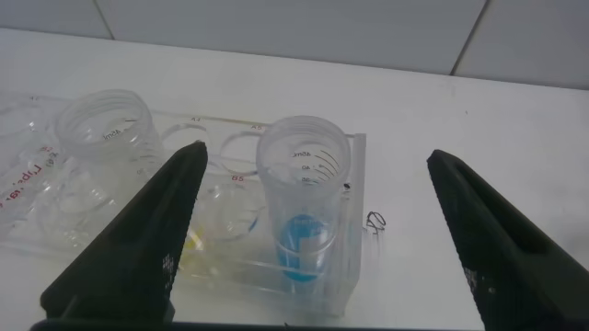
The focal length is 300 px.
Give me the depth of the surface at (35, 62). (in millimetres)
341 mm.
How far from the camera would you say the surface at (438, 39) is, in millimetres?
295 mm.
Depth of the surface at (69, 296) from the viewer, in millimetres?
61 mm.
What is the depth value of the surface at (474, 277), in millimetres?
89 mm.
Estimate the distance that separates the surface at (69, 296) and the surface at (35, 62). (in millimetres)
404 mm.
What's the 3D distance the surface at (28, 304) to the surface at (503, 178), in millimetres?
345 mm.
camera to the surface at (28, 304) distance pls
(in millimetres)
180 mm.
